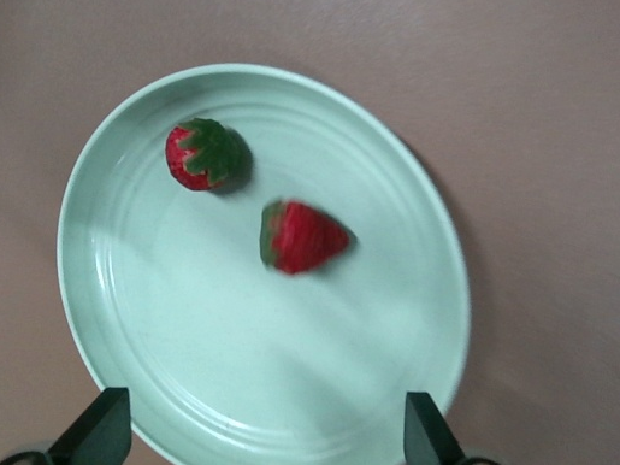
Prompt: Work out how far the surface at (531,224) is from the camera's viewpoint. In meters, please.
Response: The camera is 0.186 meters from the surface at (531,224).

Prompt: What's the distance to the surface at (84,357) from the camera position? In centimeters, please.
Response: 23.8 centimeters or so.

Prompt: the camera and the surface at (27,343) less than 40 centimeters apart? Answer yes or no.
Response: yes

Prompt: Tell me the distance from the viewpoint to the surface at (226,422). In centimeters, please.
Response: About 24.2 centimeters.

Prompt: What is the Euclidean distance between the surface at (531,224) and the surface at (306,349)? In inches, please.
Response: Somewhere around 4.5 inches.

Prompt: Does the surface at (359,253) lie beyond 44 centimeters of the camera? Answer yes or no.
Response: no

